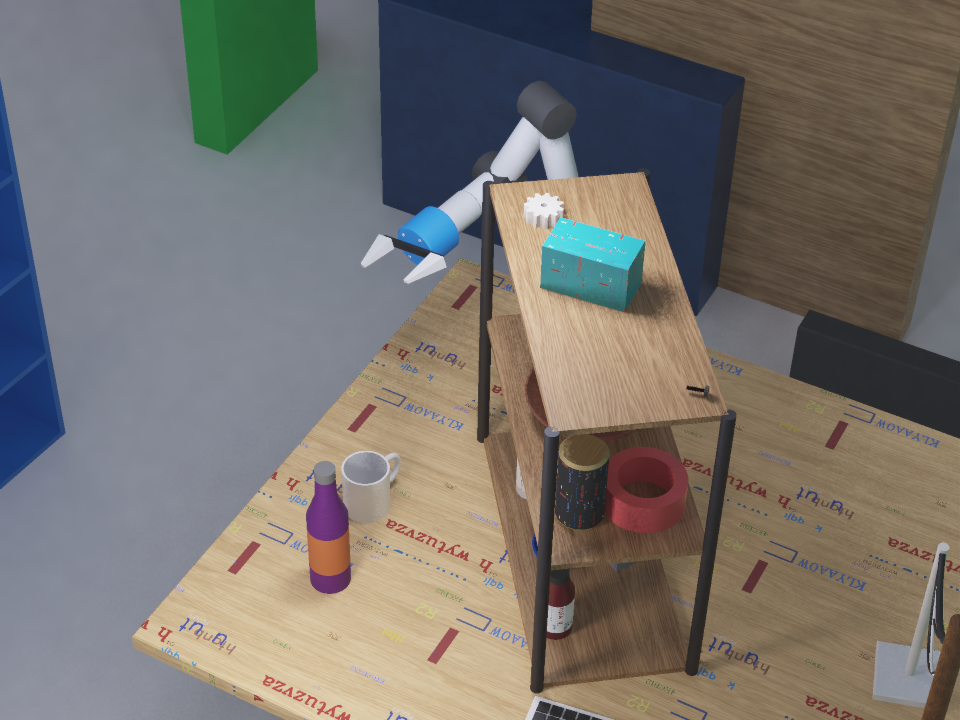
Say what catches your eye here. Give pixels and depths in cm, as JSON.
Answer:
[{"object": "mug", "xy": [368, 485], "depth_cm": 283.6}, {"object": "gear", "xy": [543, 210], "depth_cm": 260.9}]

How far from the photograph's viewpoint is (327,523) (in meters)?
2.69

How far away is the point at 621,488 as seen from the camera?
8.312ft

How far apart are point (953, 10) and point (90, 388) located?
2038 mm

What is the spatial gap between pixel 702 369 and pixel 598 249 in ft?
0.68

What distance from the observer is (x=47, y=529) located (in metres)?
4.01

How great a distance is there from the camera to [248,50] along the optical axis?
488.0 centimetres

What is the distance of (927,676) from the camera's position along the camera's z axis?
267.8 cm

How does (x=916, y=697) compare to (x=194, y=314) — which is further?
(x=194, y=314)

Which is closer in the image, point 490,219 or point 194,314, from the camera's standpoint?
point 490,219

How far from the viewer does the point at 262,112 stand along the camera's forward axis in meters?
5.05

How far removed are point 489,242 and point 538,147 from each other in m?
0.17

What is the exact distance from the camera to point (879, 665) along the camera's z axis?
2.69 metres

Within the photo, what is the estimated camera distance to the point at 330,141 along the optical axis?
16.474ft

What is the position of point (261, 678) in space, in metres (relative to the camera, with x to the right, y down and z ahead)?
(-0.304, 0.444, 2.675)

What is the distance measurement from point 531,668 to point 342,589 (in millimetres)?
325

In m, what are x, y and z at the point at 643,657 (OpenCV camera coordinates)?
(0.230, 0.419, 2.701)

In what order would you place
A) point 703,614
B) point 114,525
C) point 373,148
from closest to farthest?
point 703,614, point 114,525, point 373,148
